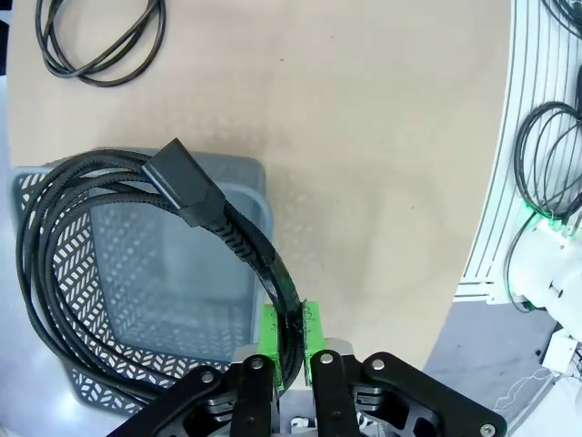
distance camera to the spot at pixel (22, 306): 395 mm
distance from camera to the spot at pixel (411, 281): 391 mm
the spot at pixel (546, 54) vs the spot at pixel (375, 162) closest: The spot at pixel (375, 162)
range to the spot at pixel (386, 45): 281 mm
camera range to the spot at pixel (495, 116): 310 mm
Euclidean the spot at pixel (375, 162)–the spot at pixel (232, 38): 189 mm
